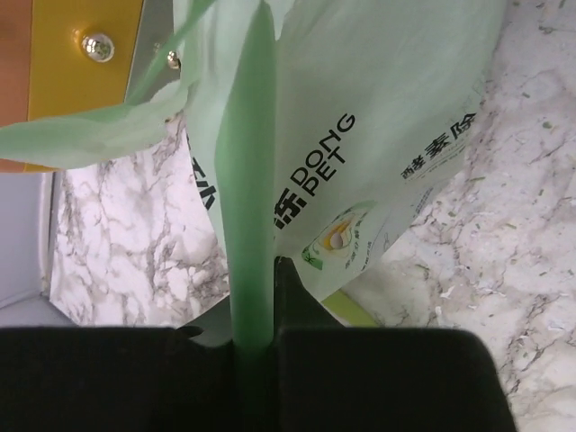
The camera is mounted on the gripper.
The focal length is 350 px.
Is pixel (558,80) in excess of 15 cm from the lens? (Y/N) Y
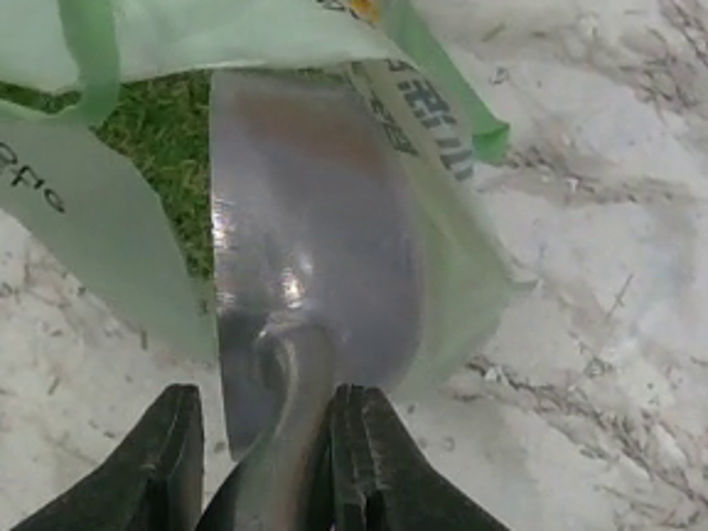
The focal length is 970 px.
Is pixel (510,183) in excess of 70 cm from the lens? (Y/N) N
